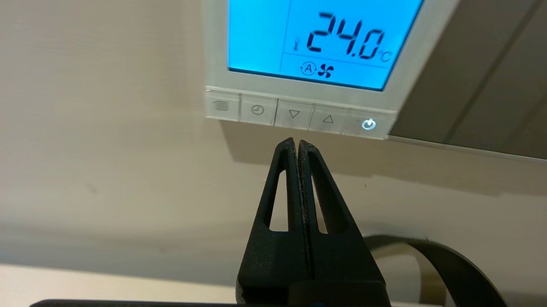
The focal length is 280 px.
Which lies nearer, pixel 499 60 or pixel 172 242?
pixel 499 60

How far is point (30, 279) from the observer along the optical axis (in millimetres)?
228

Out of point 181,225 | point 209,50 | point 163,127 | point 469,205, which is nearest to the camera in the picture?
point 209,50

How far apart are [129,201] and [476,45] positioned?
0.732ft

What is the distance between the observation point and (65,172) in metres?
0.185

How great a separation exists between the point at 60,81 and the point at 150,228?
13.6 centimetres

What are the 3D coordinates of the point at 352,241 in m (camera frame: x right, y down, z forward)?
(0.022, 0.024, 0.079)

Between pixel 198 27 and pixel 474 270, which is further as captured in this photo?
pixel 474 270

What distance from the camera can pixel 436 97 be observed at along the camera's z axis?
0.386ft

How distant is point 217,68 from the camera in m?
0.109

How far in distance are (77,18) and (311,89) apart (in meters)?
0.102

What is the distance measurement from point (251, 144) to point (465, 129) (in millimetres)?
106

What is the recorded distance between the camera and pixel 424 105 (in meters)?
0.120

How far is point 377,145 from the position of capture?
0.510 feet

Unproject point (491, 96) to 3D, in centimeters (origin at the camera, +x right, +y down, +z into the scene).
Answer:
(9.1, -2.6, 11.5)

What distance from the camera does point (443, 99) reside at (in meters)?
0.118

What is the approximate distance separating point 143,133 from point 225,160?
0.049 meters

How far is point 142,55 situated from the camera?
125 millimetres

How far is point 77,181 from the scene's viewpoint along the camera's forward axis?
19.1cm

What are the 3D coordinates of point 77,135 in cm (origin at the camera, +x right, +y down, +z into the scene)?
(-11.5, -1.3, 16.1)

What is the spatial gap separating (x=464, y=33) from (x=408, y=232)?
0.159 meters

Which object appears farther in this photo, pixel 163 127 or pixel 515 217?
pixel 515 217

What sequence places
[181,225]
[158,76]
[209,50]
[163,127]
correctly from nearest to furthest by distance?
[209,50] < [158,76] < [163,127] < [181,225]
